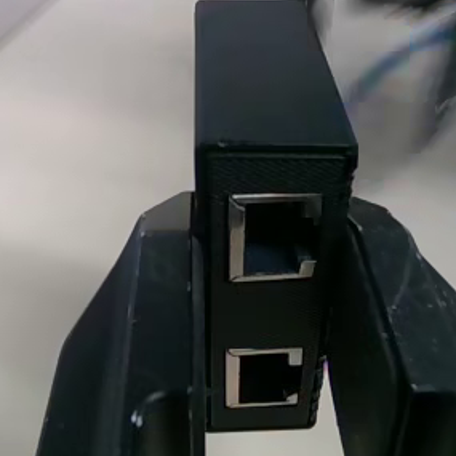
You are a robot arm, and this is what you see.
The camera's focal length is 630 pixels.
1. How much jaw opening does the small black box require in mm? Format: JSON
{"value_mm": 19}
2. Looking at this picture, how long is the small black box in mm? Format: JSON
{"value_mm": 67}
